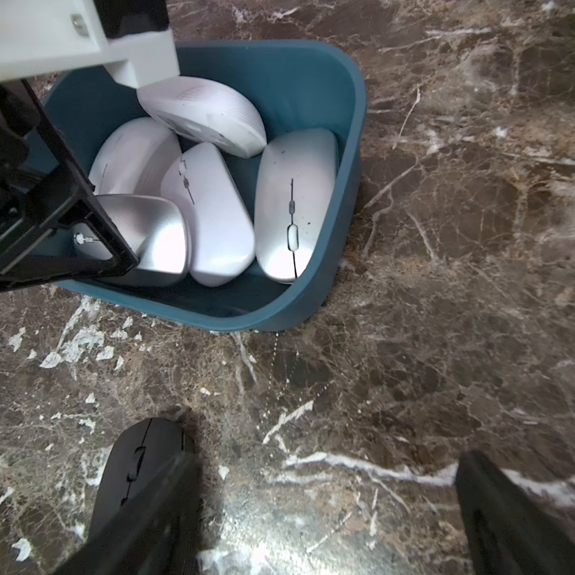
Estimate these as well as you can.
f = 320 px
Input: Report the distance the silver-white mouse seen at <296, 178> lies ahead of the fingertips along the gripper's heading. Tell me briefly.
Output: Approximately 157 mm.
Input: What is the remaining forward travel for the fingers to reach the silver mouse seen at <149, 220>? Tell me briefly.
Output: The silver mouse seen at <149, 220>: 142 mm.
Input: What distance lies between the dark teal storage box seen at <303, 82> and the tips of the gripper? Tell me briefly.
Output: It's 208 mm.
